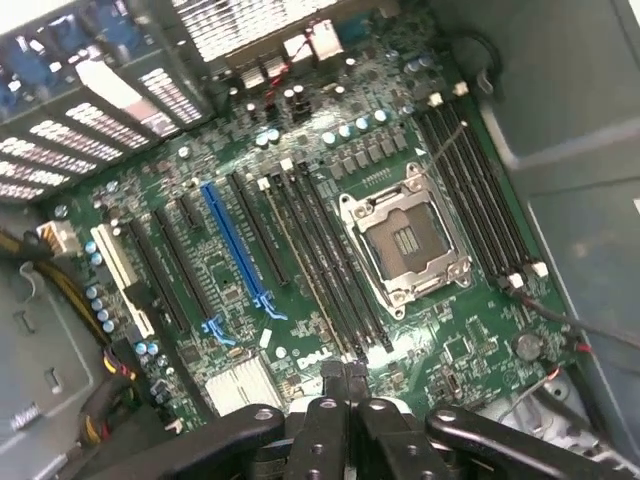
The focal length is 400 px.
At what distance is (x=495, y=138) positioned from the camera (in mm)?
296

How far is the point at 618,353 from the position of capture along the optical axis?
269mm

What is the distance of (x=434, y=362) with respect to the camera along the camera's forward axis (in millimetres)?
300

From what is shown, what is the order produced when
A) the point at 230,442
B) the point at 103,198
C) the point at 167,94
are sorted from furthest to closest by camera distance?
the point at 103,198 > the point at 167,94 > the point at 230,442

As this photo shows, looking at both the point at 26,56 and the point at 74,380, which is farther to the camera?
the point at 74,380

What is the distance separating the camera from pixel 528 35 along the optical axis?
221 mm

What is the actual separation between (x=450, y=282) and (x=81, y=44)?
0.868 feet

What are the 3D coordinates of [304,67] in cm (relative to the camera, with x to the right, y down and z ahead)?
(-1.0, -12.6, 27.9)

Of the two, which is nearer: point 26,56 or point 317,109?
point 26,56

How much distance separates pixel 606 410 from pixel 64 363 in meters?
0.403

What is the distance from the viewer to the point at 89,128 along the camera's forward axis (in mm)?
220

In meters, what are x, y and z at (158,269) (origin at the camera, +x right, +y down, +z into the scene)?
(-0.116, 0.018, 0.285)

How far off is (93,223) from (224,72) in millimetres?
145

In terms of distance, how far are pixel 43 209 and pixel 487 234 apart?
1.082 ft

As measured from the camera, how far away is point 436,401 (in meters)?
0.300

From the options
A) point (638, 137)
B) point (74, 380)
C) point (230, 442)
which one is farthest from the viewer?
point (74, 380)

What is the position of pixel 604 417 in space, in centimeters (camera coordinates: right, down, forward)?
(23.4, 14.2, 32.0)

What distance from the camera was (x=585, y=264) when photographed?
10.29 inches

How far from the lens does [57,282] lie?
10.57 inches

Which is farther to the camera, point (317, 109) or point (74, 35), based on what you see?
point (317, 109)

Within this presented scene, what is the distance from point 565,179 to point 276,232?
7.66 inches

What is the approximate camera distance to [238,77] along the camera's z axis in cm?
27.6

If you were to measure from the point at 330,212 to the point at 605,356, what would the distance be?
22.7 cm
